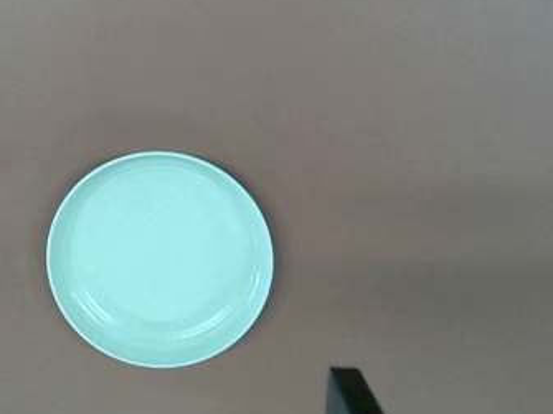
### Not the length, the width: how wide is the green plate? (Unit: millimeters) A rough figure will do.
About 199 mm

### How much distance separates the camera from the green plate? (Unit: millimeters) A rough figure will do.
About 577 mm

